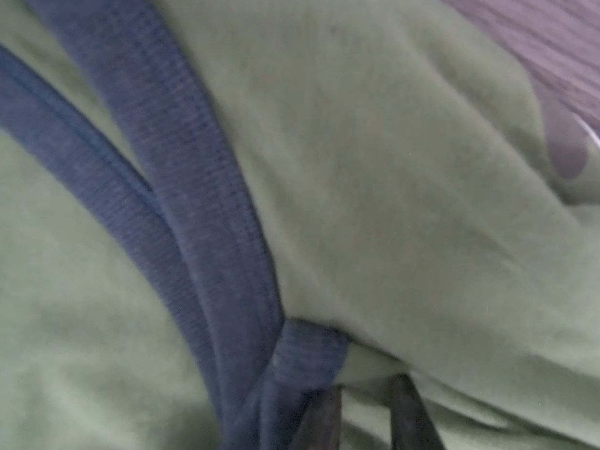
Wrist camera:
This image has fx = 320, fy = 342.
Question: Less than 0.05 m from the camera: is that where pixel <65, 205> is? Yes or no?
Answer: no

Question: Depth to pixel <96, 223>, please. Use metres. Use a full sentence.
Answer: The estimated depth of pixel <96, 223> from the camera is 0.089 m.

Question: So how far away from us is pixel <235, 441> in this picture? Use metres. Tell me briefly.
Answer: Measured from the camera, pixel <235, 441> is 0.093 m away.

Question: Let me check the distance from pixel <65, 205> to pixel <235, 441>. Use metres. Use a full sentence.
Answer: A straight line from pixel <65, 205> to pixel <235, 441> would be 0.070 m long.

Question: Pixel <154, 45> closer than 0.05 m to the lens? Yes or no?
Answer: no

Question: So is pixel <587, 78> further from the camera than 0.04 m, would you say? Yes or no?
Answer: yes

